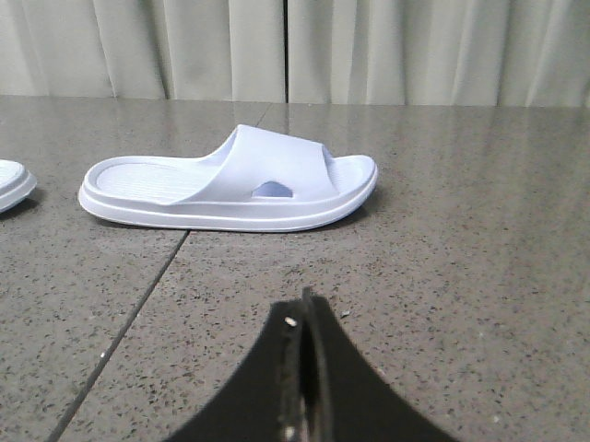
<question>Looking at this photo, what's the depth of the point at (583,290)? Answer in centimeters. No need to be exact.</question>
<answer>27 centimeters.</answer>
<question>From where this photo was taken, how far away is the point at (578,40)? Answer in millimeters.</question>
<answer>658 millimeters.</answer>
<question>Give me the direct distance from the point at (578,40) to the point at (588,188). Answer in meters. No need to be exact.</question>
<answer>0.36 meters.</answer>
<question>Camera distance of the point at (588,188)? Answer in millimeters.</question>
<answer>412 millimeters.</answer>
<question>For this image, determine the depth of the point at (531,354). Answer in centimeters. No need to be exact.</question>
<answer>23 centimeters.</answer>
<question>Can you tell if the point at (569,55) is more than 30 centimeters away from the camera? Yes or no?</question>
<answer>Yes.</answer>
